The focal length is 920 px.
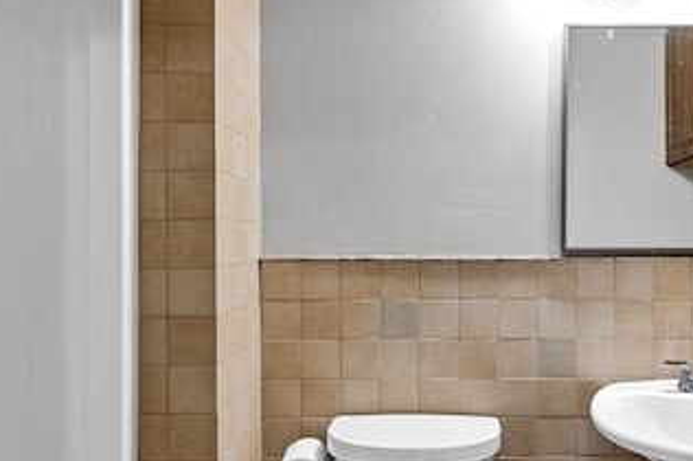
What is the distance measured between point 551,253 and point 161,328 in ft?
3.00

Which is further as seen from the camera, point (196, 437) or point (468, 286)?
point (468, 286)

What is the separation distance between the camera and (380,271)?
2.09m

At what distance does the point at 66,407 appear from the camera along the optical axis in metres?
1.58

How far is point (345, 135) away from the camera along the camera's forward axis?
83.4 inches

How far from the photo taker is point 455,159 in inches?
82.8

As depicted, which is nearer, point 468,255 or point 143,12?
point 143,12

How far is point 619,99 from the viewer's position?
6.74ft

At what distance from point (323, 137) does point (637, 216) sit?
29.1 inches

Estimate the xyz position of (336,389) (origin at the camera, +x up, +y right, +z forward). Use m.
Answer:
(-0.36, -0.02, 2.08)

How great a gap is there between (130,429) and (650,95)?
132cm

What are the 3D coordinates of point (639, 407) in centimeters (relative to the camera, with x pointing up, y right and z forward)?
(-37, 61, 187)

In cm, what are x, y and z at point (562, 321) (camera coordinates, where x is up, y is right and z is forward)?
(-21, 49, 205)

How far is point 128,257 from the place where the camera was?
1.60 m

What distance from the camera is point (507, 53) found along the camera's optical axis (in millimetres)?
2090

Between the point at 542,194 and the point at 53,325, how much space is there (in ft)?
3.59

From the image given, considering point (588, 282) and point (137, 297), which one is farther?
point (588, 282)

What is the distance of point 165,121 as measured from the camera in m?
1.66

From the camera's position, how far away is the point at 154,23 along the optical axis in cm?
167

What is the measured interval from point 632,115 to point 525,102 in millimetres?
246

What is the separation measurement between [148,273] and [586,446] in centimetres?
106
